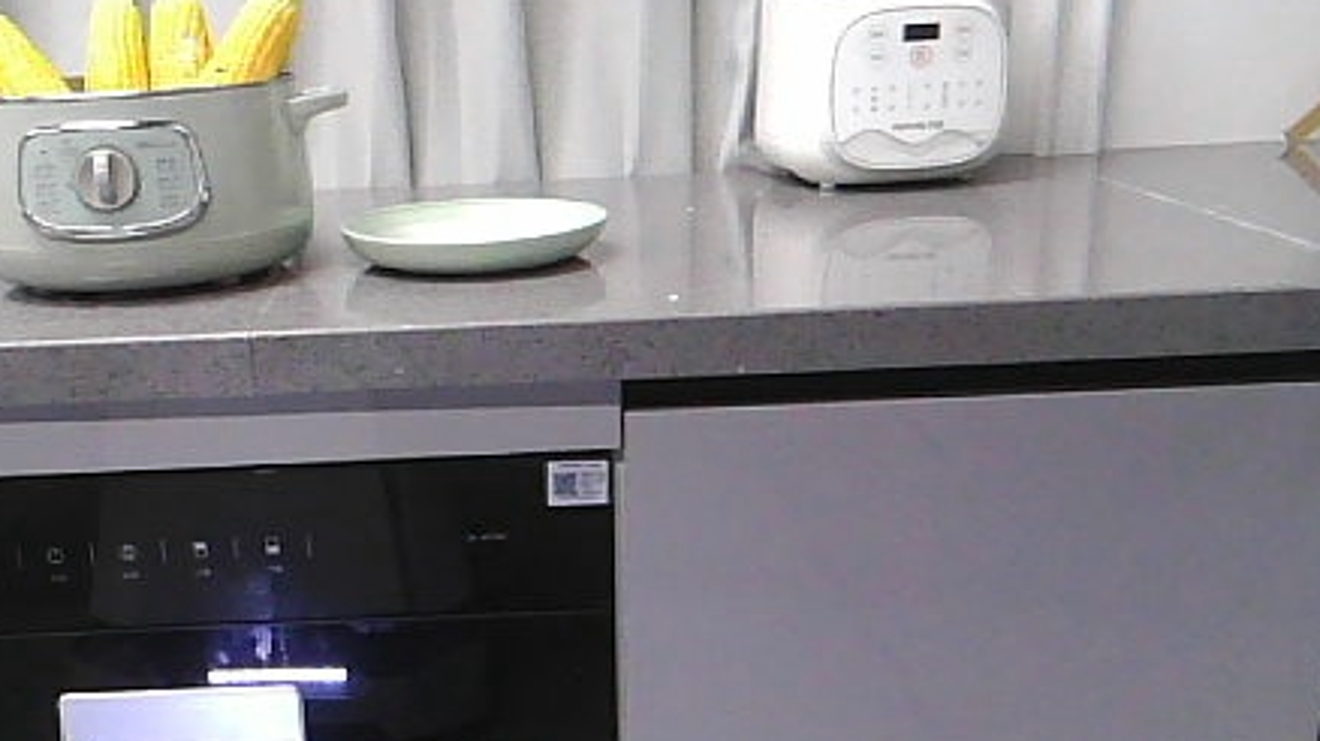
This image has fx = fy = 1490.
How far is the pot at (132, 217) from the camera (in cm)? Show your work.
True span ≈ 12.3 cm
Endpoints: (127, 94), (135, 287)
Span in pixels = √((135 - 127)² + (287 - 94)²) = 193 px
Depth = focal length × true span / span in pixels = 1490 × 12.3 / 193 = 95.0 cm
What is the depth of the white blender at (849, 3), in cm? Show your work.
True span ≈ 20.2 cm
Endpoints: (763, 3), (1008, 3)
Span in pixels = 1008 - 763 = 245 px
Depth = focal length × true span / span in pixels = 1490 × 20.2 / 245 = 122.8 cm
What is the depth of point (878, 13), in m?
1.245
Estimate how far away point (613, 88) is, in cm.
147.9
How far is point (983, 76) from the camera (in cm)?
126.4
